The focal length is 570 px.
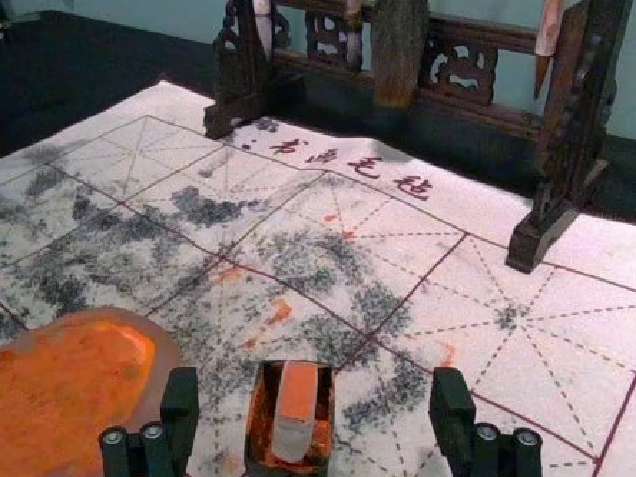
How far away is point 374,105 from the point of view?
46.1 centimetres

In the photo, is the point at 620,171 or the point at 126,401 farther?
the point at 620,171

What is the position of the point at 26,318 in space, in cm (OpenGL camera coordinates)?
(-15.3, -4.2, -29.0)

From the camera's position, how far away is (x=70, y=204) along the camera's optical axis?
1.222 feet

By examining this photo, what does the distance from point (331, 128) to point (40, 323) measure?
0.825 ft

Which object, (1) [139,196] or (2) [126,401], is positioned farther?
(1) [139,196]

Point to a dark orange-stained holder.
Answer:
[267, 447]

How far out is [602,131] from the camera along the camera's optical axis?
1.015 ft

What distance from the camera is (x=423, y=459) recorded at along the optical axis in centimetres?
22.0

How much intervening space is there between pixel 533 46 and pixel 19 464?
290 millimetres

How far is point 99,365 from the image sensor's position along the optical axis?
0.229 metres

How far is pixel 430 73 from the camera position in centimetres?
33.5

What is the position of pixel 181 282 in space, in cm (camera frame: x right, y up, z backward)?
(-7.4, -2.4, -30.5)

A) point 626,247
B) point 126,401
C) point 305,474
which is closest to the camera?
point 305,474

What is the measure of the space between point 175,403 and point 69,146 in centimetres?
35.6

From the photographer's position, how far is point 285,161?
15.81 inches

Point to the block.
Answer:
[295,410]

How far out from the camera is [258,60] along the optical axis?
1.399 feet

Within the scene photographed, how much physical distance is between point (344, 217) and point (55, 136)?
27.5 centimetres
